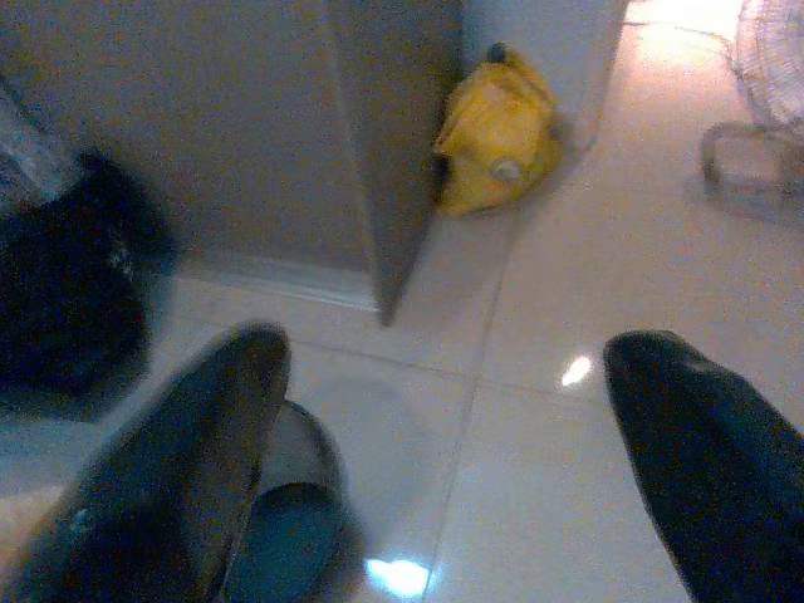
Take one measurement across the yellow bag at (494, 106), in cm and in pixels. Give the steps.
Real size ≈ 31.4 cm
Endpoints: (490, 50), (502, 205)
Apparent size = √((502 − 490)² + (205 − 50)²) = 155 px
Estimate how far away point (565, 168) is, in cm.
114.2
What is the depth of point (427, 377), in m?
0.860
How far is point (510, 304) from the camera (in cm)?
93.0
